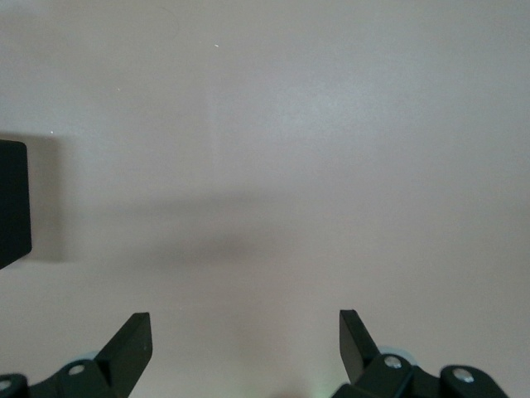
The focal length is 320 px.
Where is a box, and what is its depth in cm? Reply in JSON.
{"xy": [12, 204], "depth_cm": 57.7}
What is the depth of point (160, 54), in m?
0.581
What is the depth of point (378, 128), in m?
0.595
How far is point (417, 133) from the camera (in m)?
0.594
